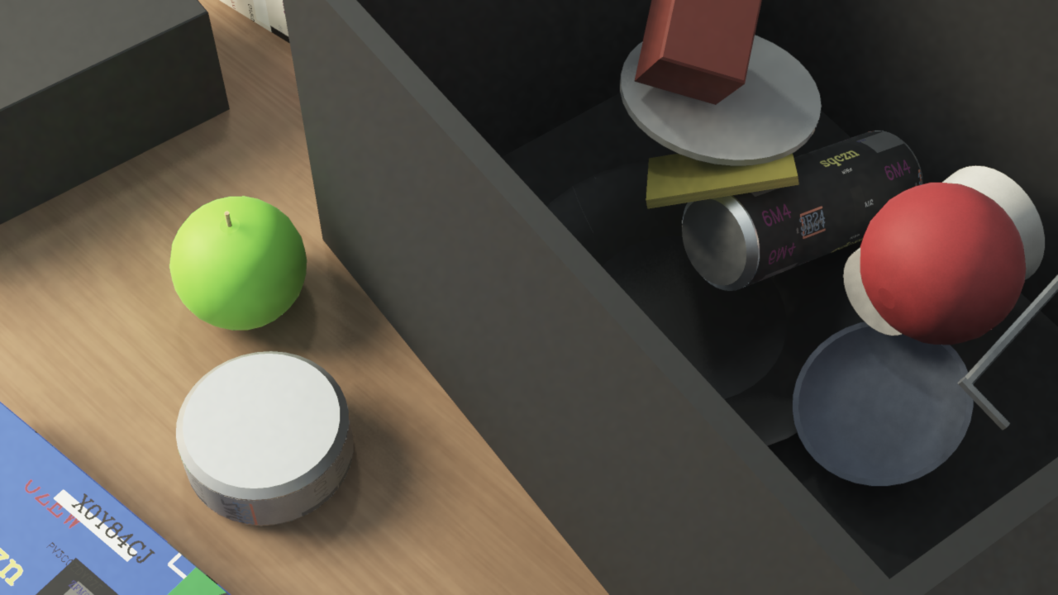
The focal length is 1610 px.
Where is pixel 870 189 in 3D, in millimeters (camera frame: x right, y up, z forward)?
(176, 55, 826)

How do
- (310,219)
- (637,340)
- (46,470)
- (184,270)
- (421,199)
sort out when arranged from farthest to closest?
(310,219), (184,270), (46,470), (421,199), (637,340)

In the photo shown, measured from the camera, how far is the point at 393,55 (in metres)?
0.678

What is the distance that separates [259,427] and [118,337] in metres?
0.121

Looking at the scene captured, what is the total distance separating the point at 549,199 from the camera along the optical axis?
0.911 meters

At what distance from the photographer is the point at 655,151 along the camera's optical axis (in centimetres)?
93.2

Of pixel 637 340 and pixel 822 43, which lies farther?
pixel 822 43

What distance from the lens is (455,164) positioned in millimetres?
662

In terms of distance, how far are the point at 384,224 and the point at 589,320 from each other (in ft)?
0.635

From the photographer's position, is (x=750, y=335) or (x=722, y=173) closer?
(x=722, y=173)

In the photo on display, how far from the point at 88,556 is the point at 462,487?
7.24 inches

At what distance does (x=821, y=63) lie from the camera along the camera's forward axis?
0.927 m

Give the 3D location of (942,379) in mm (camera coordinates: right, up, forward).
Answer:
(203, -40, 791)

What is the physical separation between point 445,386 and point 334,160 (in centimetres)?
13.1

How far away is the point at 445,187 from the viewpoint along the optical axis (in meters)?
0.687

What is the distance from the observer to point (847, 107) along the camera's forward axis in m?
0.927

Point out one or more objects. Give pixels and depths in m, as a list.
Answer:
- bowl (880, 406): 0.798 m

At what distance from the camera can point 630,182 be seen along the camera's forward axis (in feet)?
2.939
